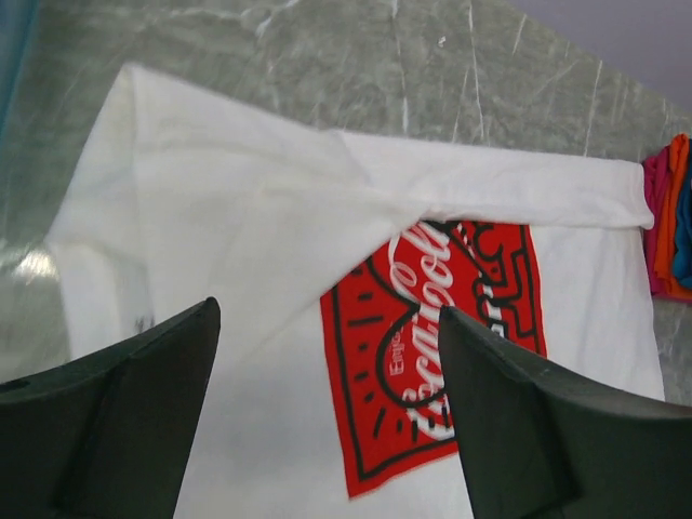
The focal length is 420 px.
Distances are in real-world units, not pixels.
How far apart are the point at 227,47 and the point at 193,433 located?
29.0 cm

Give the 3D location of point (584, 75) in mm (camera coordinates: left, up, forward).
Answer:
(-310, 242, 540)

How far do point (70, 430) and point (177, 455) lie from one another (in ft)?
0.165

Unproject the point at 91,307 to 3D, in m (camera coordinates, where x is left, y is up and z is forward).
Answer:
(0.153, -0.027, 0.254)

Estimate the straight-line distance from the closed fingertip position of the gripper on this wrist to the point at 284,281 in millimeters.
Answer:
170

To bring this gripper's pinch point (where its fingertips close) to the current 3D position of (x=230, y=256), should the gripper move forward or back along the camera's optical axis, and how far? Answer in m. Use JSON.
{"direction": "forward", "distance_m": 0.148}

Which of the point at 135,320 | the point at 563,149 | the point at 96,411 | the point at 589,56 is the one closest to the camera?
the point at 96,411

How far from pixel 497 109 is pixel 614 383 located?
13.67 inches

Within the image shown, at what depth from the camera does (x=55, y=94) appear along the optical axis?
261 millimetres

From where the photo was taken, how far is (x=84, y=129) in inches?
10.47

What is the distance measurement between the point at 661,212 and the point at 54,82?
26.31 inches

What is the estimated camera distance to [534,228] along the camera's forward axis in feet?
1.501

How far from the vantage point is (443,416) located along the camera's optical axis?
1.221 ft

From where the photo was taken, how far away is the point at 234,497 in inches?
11.05

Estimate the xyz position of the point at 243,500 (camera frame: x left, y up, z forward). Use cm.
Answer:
(6.8, -16.1, 28.3)

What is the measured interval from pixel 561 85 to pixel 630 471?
0.568 metres

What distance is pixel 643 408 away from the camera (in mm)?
64

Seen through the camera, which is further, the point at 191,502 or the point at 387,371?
the point at 387,371

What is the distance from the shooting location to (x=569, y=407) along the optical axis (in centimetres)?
6.4

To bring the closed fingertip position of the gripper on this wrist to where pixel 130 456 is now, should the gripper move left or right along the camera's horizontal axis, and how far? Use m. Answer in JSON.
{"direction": "left", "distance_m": 0.040}

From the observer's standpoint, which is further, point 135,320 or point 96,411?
point 135,320

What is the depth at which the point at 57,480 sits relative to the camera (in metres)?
0.068

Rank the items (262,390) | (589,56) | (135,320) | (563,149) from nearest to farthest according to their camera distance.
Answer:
1. (135,320)
2. (262,390)
3. (563,149)
4. (589,56)

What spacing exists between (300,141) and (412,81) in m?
0.144

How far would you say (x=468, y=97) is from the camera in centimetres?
43.4

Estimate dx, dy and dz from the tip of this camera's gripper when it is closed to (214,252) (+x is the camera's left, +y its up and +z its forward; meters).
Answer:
(0.084, 0.024, 0.143)

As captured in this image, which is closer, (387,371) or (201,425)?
(201,425)
